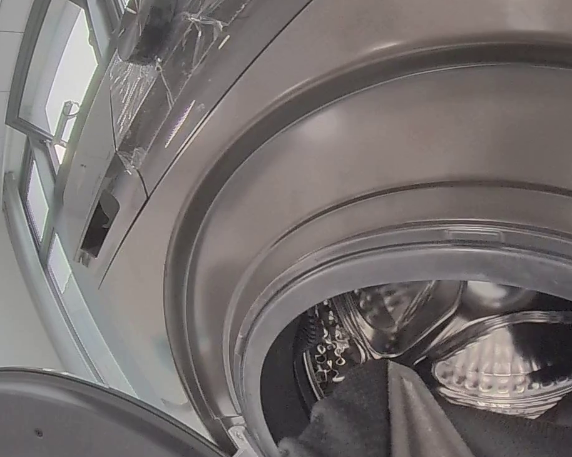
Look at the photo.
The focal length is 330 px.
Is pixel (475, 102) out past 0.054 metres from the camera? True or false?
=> true
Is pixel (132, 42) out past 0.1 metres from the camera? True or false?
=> true
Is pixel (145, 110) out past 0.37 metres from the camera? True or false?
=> false
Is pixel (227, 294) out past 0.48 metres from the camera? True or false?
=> false
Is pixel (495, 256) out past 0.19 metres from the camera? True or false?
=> false
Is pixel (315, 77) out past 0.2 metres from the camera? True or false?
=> false
